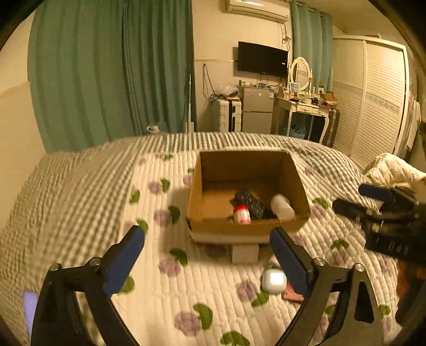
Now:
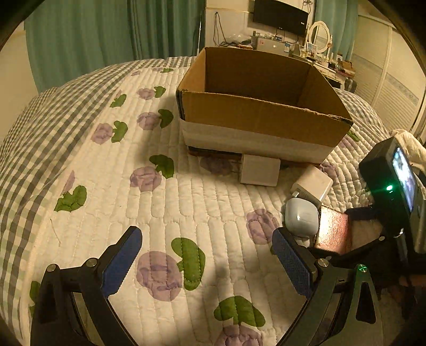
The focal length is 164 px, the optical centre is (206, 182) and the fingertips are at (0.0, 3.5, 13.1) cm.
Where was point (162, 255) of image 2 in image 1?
[188, 313]
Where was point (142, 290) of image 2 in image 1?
[178, 332]
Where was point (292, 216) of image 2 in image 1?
[266, 282]
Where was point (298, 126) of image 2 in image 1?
[268, 229]
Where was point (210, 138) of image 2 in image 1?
[209, 239]
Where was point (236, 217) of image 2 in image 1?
[229, 287]
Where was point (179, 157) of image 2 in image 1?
[189, 248]
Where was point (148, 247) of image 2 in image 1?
[179, 309]
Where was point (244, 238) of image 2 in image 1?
[235, 299]
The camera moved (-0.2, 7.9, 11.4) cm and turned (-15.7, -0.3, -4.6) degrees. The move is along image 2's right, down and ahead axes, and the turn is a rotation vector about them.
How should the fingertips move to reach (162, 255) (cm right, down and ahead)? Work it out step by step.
Match in image 1: (188, 313)
Lens distortion: too large to triangulate
Depth by eye: about 14.0 cm
Right of the camera: about -4.1 cm
Down from the camera: about 6.9 cm
Offset = (right, down, depth) - fingertips = (-4.1, 6.9, 14.0) - (0.0, 3.5, 13.1) = (-4.1, 3.4, 0.9) cm
Between the fingers? no
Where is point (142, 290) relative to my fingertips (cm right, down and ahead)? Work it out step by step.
Match in image 1: (178, 332)
Lens distortion: too large to triangulate
Depth by eye: about 11.5 cm
Right of the camera: about -5.7 cm
Down from the camera: about 9.7 cm
Offset = (right, down, depth) - fingertips = (-5.7, 9.7, 11.5) - (0.0, 3.5, 13.1) = (-5.7, 6.2, -1.6) cm
Between the fingers? no
